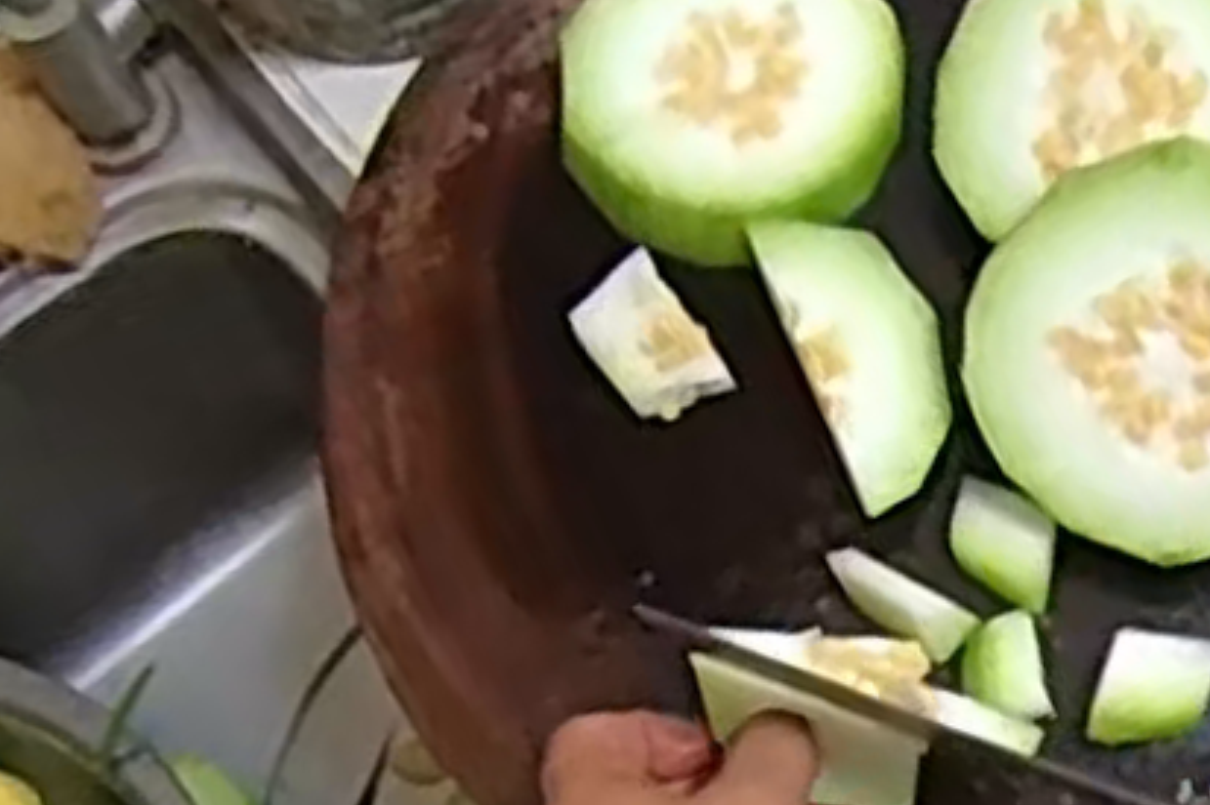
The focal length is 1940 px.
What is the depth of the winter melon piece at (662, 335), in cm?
55.0
